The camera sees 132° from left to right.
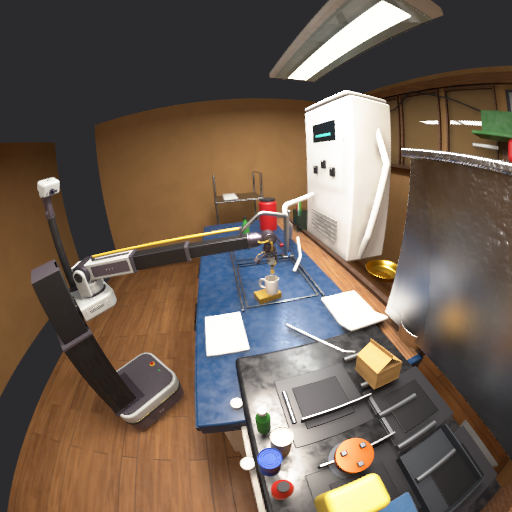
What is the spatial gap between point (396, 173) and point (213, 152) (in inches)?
102.06

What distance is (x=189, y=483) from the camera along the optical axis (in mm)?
816

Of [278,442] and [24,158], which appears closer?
[278,442]

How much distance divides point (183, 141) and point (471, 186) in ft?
11.28

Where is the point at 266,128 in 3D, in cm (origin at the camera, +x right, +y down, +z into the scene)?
(16.5, -200.4, 309.4)

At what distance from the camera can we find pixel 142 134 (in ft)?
9.04

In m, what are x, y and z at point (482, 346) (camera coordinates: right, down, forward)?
(0.696, 0.278, 0.383)

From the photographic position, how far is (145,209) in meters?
3.24

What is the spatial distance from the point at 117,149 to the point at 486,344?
421.4 cm

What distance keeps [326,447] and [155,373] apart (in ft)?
4.67

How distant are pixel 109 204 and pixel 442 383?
4.87m

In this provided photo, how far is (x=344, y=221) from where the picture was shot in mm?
1440

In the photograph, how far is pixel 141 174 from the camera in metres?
3.01

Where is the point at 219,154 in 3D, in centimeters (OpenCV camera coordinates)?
(-56.1, -156.0, 314.0)

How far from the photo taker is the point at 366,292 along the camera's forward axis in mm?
1153

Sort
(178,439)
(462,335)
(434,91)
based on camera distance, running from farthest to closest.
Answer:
(434,91) > (178,439) > (462,335)

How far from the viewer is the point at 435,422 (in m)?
0.38

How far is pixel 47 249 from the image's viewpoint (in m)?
2.42

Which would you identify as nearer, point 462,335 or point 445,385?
point 462,335

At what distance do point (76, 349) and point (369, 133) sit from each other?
2.13 metres

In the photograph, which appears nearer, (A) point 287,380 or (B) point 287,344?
(A) point 287,380

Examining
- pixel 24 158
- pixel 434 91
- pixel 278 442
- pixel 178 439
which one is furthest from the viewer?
pixel 24 158

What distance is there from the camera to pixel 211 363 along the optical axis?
2.614 ft
